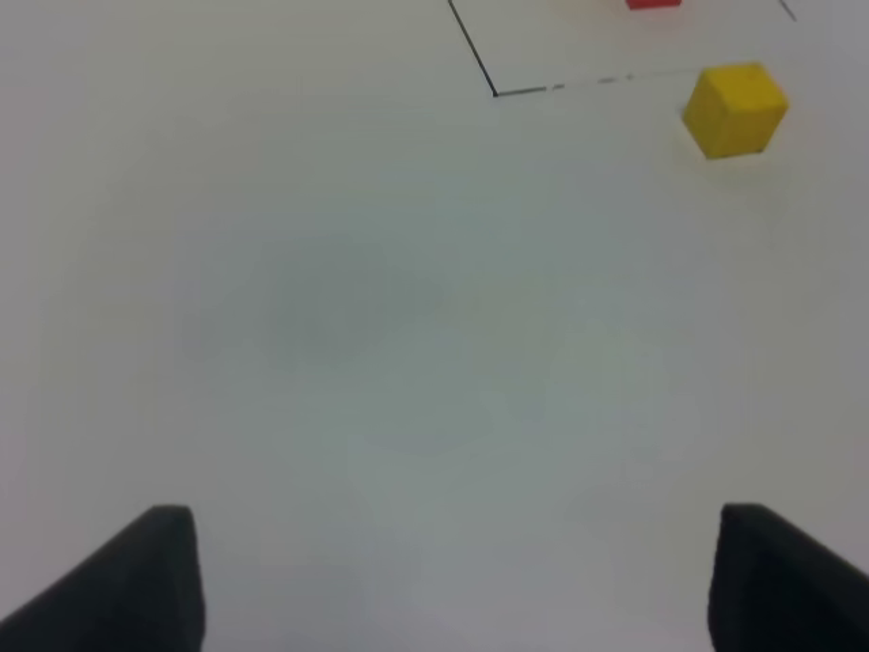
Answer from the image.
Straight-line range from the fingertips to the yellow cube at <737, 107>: 0.42 metres.
